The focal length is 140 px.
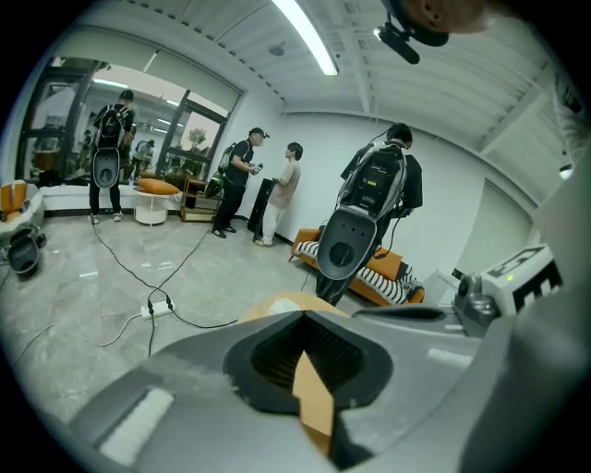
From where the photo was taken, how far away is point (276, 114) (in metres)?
2.42

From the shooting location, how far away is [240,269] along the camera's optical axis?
54.15 inches

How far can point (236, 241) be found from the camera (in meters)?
1.94

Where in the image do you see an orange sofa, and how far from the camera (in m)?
(392, 274), 1.561 m

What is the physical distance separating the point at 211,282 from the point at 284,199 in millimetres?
1389

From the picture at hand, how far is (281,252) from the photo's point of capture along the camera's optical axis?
7.098 feet

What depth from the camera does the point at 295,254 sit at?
179.4cm

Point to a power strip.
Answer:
[158, 306]

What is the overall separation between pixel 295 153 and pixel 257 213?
1278 millimetres

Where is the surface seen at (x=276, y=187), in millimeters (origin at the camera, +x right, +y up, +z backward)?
(-311, 735, -1845)

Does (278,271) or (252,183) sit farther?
(252,183)

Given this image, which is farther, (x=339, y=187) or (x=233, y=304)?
(x=339, y=187)

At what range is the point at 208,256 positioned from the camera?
1339mm

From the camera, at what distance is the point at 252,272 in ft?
4.65

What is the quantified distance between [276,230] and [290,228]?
13.22 inches

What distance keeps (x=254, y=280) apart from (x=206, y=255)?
60.9 centimetres

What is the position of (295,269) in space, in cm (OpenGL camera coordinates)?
(-4.2, -38.8, -183.2)

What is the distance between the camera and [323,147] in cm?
217.8

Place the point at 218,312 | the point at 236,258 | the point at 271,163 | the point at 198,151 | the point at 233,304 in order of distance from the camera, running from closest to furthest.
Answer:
1. the point at 218,312
2. the point at 233,304
3. the point at 236,258
4. the point at 198,151
5. the point at 271,163
